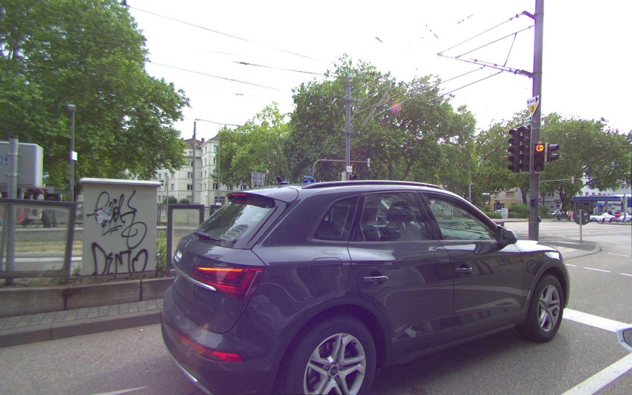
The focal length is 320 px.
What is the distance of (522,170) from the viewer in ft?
32.4

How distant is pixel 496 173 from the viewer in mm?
71762

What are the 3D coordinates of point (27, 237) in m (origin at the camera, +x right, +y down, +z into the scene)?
(-9.12, 1.14, 10.18)

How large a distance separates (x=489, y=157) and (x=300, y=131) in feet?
166

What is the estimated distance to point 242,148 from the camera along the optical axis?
60043mm

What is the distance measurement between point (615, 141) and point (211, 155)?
272 ft

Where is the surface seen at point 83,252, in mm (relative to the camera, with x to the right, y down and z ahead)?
(-2835, 618, 3919)

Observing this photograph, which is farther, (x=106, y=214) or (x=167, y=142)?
(x=167, y=142)

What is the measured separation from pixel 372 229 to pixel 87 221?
11.2 ft

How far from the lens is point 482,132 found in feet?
249

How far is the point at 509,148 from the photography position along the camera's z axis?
1018 cm

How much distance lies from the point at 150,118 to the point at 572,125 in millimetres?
68969

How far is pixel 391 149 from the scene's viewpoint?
1397 inches

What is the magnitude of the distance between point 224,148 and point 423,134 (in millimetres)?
40837

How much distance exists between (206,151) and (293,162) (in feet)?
117

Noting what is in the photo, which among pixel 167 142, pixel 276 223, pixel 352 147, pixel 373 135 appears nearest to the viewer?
pixel 276 223

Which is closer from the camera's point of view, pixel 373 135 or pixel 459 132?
pixel 373 135

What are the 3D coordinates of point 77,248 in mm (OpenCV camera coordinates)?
(-2878, 555, 3875)

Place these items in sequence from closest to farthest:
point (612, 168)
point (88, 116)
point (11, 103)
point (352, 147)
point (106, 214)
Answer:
point (106, 214)
point (11, 103)
point (88, 116)
point (352, 147)
point (612, 168)

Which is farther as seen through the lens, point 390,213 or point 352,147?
point 352,147

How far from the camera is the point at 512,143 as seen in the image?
1019cm

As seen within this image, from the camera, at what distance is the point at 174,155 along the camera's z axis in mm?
33401

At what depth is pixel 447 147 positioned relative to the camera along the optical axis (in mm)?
41692
